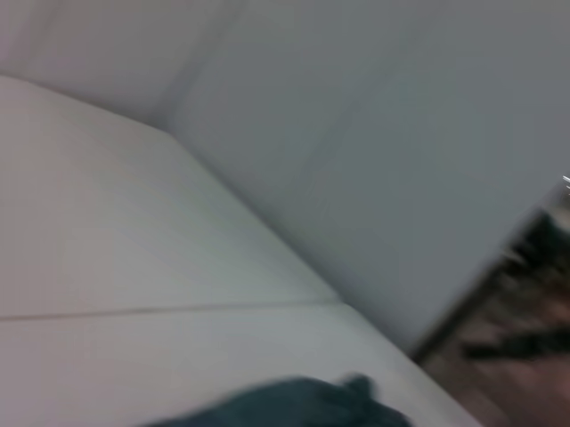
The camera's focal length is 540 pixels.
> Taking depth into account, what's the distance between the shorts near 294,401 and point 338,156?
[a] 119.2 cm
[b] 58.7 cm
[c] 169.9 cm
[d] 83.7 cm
b
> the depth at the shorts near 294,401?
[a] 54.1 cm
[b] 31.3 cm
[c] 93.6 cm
a
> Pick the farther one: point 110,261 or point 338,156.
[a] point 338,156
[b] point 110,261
a
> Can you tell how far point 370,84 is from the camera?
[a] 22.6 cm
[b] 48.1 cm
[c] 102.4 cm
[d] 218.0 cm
c
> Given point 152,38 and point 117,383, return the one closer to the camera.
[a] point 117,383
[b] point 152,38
a
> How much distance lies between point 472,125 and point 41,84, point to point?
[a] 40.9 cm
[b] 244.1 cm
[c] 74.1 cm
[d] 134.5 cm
c
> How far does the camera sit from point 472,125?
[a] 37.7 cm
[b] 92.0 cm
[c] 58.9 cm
b
